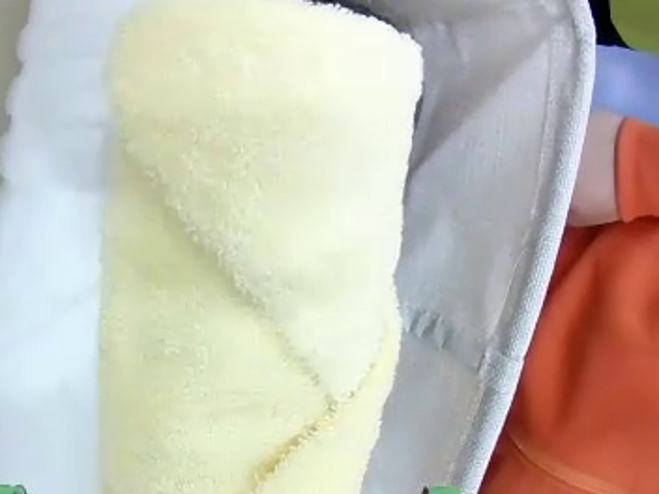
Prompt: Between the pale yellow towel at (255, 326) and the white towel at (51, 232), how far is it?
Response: 8.5 cm

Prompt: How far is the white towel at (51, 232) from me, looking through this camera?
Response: 19.9 cm

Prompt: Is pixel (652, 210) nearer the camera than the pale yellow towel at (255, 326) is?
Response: Nope

